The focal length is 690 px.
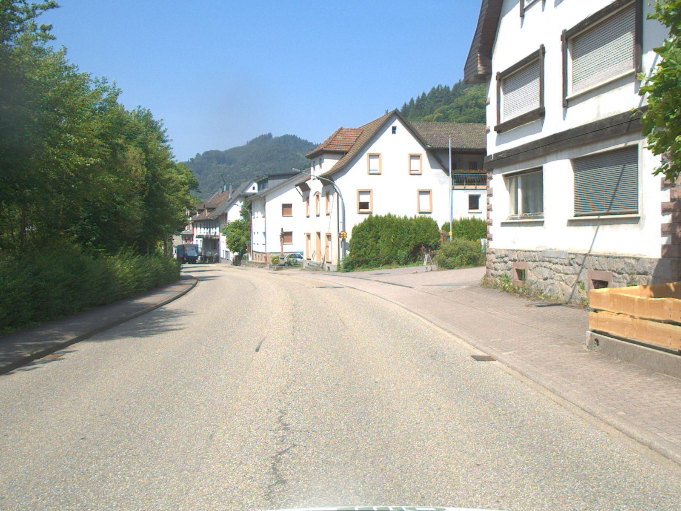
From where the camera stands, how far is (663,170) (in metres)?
10.2

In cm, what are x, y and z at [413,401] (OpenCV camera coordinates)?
(76, 145, 718)

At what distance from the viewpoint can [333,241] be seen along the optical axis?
53344mm

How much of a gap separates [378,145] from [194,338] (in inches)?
1662

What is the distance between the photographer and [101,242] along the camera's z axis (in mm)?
30698

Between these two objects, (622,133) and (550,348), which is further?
(622,133)

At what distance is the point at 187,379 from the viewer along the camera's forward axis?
8459mm

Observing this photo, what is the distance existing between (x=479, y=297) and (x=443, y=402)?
13.0 meters

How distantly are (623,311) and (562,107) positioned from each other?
8.82 metres

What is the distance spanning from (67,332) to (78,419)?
24.5 ft

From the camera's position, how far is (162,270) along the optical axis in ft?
101

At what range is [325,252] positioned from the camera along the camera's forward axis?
56004mm

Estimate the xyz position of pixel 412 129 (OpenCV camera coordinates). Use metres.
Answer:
(5.63, -9.44, 53.88)

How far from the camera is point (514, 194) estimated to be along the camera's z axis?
21052 mm

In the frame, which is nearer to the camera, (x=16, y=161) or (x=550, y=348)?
(x=550, y=348)

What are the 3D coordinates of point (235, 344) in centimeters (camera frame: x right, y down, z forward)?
(-176, 142, 1160)

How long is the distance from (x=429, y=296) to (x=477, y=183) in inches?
1553

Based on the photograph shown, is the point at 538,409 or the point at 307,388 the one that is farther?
the point at 307,388

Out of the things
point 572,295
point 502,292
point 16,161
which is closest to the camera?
point 572,295

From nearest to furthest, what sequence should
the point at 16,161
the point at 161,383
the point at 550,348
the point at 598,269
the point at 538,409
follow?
the point at 538,409, the point at 161,383, the point at 550,348, the point at 598,269, the point at 16,161

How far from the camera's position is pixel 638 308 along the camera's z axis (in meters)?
8.68

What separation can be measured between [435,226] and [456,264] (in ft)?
42.9

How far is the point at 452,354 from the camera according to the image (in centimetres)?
1037
